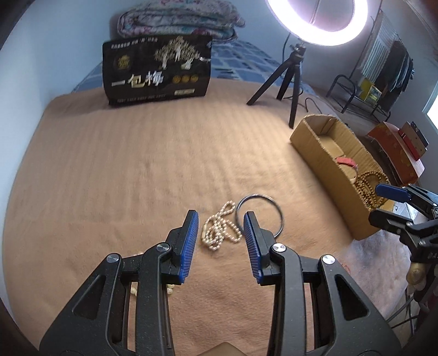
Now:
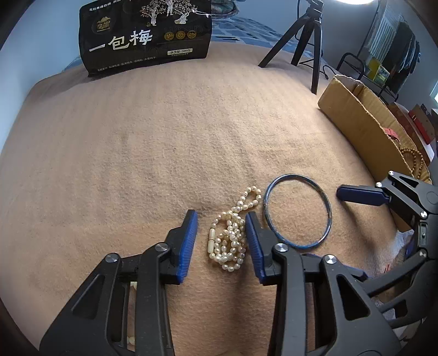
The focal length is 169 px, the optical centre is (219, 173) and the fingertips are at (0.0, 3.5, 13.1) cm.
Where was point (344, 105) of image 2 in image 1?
[308, 142]
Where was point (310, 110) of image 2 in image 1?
[282, 145]
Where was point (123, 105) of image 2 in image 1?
[143, 138]
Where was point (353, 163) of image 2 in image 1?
[310, 186]
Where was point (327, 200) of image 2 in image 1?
[282, 212]
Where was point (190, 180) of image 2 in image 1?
[191, 195]
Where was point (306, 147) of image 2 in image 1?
[271, 175]
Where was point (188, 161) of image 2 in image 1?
[190, 183]
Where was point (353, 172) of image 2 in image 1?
[309, 193]
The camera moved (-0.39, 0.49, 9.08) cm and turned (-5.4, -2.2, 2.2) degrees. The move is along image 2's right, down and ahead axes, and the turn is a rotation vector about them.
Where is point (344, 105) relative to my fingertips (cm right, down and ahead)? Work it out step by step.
In image 1: (308, 142)
Lens distortion: too large to triangulate
Depth by eye: about 17.3 cm
Right of the camera: about 17.4 cm
Down from the camera: about -9.4 cm
Offset = (right, down, depth) - fingertips = (17.4, -9.4, 17.3) - (0.0, 3.5, 13.1) = (17.4, -12.9, 4.2) cm
If I closed now, would that point be between the fingertips? no
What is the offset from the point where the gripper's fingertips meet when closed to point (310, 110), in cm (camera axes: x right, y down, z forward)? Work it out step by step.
In image 1: (282, 145)
Lens distortion: too large to triangulate
Depth by eye: about 21.7 cm
Right of the camera: about 13.8 cm
Down from the camera: about -9.5 cm
Offset = (right, down, depth) - fingertips = (13.8, -9.5, 21.7) - (0.0, 3.5, 13.1) = (13.8, -13.0, 8.6) cm
If I closed now, would that point be between the fingertips? no
